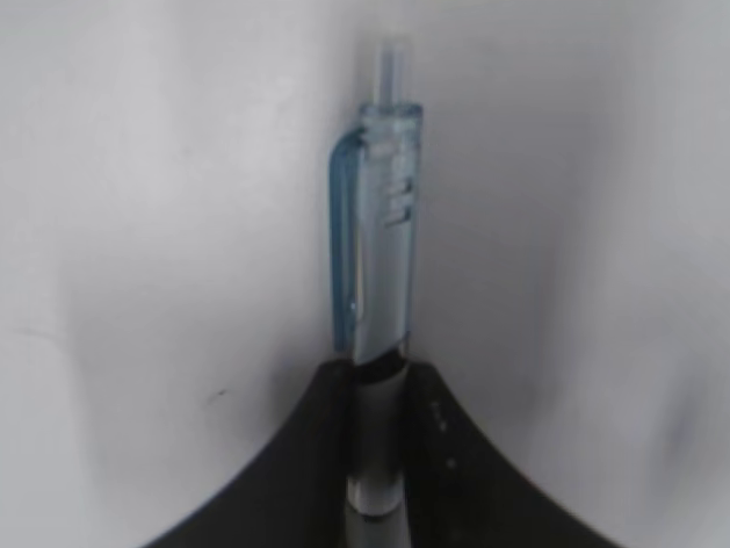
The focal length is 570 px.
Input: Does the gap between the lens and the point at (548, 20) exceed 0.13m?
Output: no
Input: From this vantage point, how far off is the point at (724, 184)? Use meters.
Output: 0.103m
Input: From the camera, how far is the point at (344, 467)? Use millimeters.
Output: 102mm
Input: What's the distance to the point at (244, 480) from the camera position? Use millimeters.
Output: 78mm
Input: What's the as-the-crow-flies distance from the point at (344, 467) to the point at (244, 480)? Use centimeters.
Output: 2.8cm
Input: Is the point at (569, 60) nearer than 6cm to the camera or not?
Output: no
